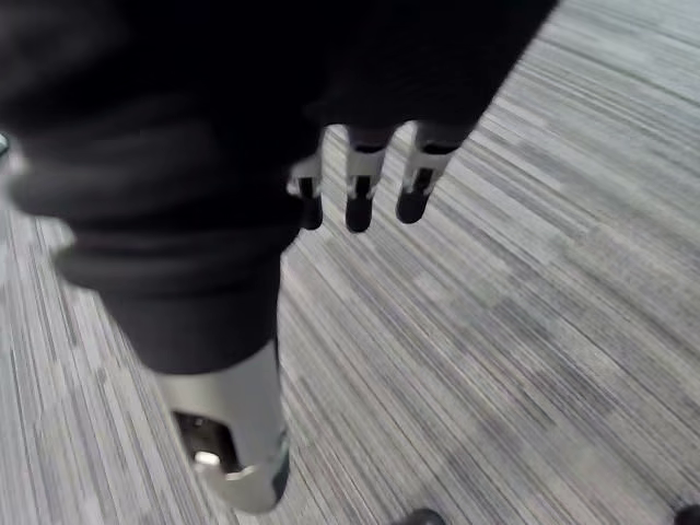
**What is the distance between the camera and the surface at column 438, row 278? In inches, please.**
25.6 inches.

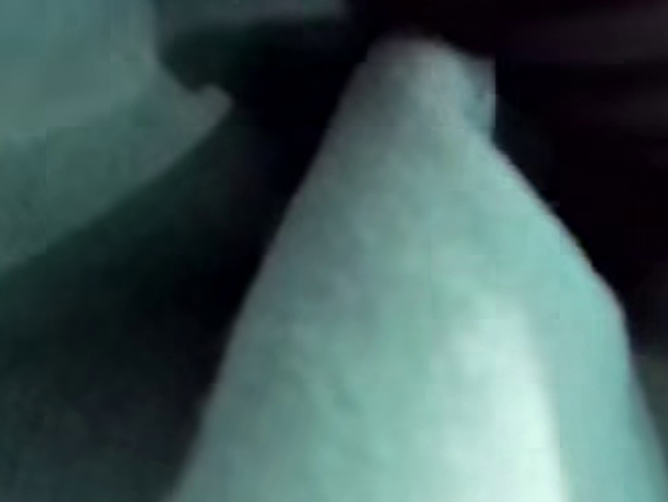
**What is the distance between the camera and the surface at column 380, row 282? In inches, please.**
2.0 inches.

